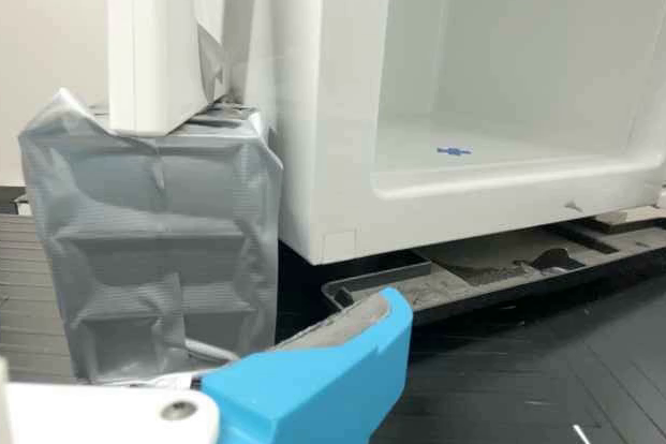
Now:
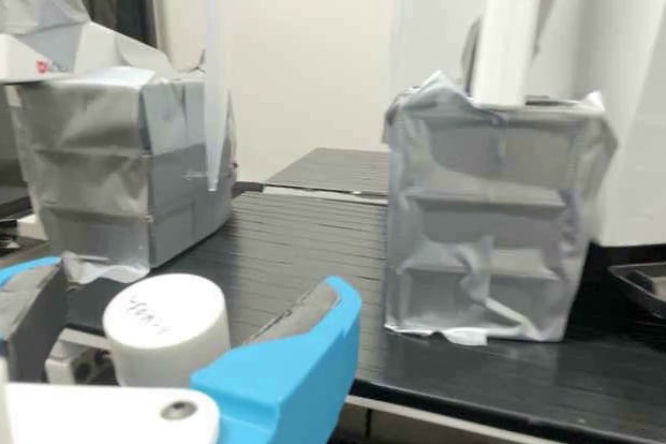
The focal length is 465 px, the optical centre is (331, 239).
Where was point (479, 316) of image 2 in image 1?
[183, 359]
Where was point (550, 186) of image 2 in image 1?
[224, 215]
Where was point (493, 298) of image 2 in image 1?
[193, 339]
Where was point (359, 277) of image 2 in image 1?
hidden
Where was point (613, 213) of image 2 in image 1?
[317, 232]
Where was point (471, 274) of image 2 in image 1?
[162, 316]
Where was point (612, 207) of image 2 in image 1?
[314, 225]
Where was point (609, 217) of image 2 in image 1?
[313, 235]
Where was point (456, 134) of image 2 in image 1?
[101, 164]
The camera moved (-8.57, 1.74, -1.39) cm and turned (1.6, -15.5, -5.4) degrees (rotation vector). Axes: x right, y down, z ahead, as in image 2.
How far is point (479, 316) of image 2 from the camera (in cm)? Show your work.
Same point in image 1: (183, 359)
Lens distortion: small
Corrected for the turn = (183, 359) rotated by (-1.6, 15.5, 5.4) degrees = (302, 359)
Parallax in x = 302 - 479 = -177 px
Pixels from centre = 302 - 331 = -29 px
Depth = (focal length × move right - pixels from centre × move ahead) / parallax = (465 × (-8.57) - (-29) × (-1.39)) / (-177) = (-3985.05 - 40.31) / (-177) = -4025.36 / (-177) = 22.7 cm
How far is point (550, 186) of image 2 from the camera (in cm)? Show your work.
Same point in image 1: (224, 215)
Lens distortion: small
Corrected for the turn = (224, 215) rotated by (-1.6, 15.5, 5.4) degrees = (354, 225)
Parallax in x = 354 - 550 = -196 px
Pixels from centre = 354 - 331 = 23 px
Depth = (focal length × move right - pixels from centre × move ahead) / parallax = (465 × (-8.57) - 23 × (-1.39)) / (-196) = (-3985.05 - (-31.97)) / (-196) = -3953.08 / (-196) = 20.2 cm
